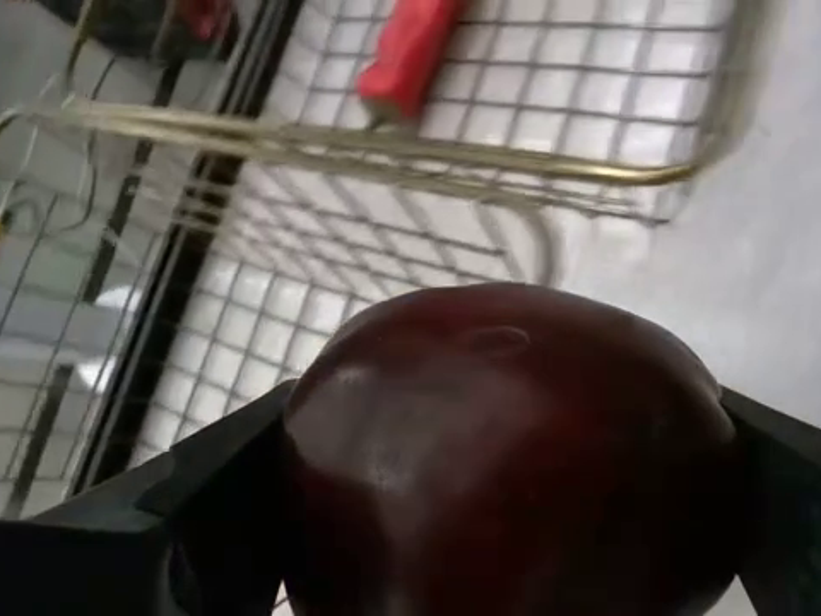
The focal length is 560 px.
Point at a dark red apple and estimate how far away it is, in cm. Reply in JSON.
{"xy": [513, 461], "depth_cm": 7.0}
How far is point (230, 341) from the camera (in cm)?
33.7
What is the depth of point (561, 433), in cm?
7.0
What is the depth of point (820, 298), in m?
0.23
